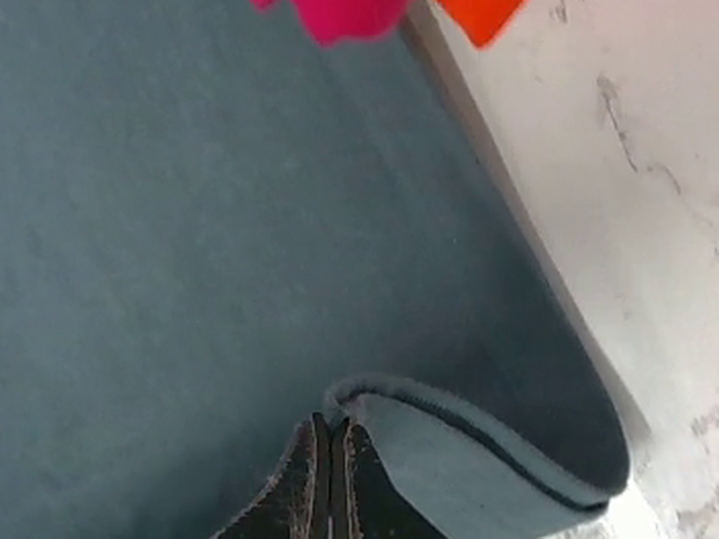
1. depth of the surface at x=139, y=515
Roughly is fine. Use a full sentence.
From the lens, the surface at x=139, y=515 is about 276 mm away.
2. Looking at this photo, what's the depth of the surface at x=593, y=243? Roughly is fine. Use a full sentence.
The range from the camera to the surface at x=593, y=243 is 181 mm.
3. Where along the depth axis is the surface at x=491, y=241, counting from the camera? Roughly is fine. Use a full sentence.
The distance between the camera and the surface at x=491, y=241 comes out to 192 mm.
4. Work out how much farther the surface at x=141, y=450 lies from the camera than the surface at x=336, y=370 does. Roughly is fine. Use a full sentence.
The surface at x=141, y=450 is farther from the camera than the surface at x=336, y=370 by 46 mm.
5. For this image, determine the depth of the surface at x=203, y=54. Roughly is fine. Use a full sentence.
Judging by eye, the surface at x=203, y=54 is 219 mm from the camera.
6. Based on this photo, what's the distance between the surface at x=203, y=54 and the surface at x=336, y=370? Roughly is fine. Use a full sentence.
The distance of the surface at x=203, y=54 from the surface at x=336, y=370 is about 93 mm.
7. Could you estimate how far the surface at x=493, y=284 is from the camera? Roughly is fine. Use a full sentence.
The distance from the camera to the surface at x=493, y=284 is 194 mm.
